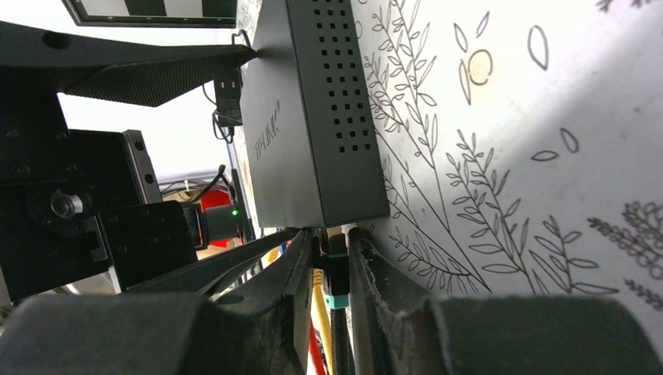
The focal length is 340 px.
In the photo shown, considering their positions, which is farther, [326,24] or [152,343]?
[326,24]

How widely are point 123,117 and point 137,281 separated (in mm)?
702

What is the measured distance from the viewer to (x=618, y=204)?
53mm

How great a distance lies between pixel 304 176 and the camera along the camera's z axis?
4.83 inches

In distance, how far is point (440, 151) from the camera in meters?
0.091

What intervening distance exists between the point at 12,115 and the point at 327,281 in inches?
5.75

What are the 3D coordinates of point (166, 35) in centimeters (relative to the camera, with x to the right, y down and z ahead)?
(-30.7, -28.4, 61.0)

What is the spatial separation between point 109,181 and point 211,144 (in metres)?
0.723

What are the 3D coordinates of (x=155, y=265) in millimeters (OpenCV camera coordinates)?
(-93, 38, 175)

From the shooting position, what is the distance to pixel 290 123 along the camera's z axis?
0.130 meters

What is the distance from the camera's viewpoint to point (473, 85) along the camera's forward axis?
0.252 ft

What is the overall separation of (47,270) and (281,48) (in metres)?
0.139

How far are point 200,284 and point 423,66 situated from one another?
0.408ft

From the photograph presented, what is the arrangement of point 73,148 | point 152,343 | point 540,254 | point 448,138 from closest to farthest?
point 152,343, point 540,254, point 448,138, point 73,148

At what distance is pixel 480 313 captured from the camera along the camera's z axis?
32 mm

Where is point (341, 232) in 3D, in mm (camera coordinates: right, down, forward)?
(3, 17, 137)

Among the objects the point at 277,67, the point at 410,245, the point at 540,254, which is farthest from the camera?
the point at 277,67

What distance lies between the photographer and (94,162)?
0.178 m

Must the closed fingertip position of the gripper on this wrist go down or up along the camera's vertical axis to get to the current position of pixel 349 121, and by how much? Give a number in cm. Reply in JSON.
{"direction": "up", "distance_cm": 4.3}

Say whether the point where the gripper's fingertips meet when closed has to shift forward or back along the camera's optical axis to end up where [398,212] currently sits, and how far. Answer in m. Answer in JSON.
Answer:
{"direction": "back", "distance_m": 0.033}

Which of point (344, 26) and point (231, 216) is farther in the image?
point (231, 216)

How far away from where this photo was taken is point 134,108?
719 mm

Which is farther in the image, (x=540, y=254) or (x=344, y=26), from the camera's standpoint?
(x=344, y=26)

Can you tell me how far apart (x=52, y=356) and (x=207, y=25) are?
425 mm

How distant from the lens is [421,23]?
9.0 cm

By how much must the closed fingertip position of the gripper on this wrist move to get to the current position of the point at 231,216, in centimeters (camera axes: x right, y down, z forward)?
(-18.4, 2.6, 45.4)

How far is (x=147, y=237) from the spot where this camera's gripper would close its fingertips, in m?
0.100
